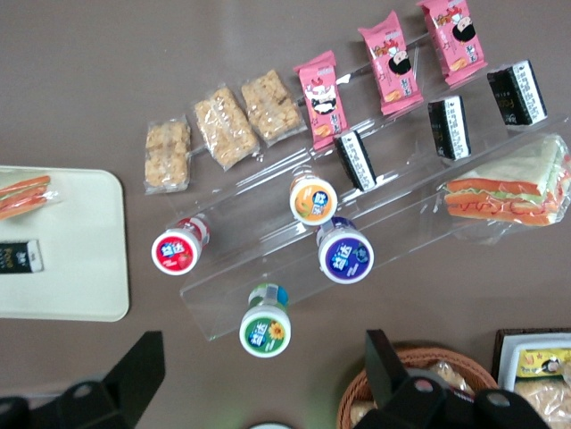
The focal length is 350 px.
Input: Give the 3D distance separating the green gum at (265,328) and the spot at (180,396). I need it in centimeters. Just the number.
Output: 40.2
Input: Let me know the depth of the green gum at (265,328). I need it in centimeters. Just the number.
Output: 36.4
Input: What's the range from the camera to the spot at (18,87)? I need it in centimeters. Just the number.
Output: 52.7
